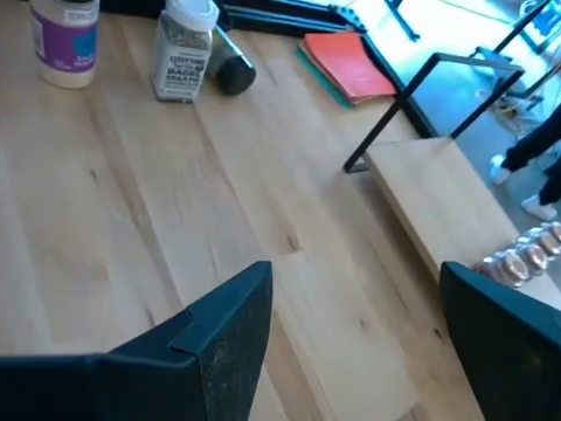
The axial distance from the jaws to the jar at x=64, y=19 is 9 inches.
From the wrist cam's viewpoint, getting the tool on the jar at x=64, y=19 means going up.
In the photo, the jar at x=64, y=19 is found to the left of the gripper.
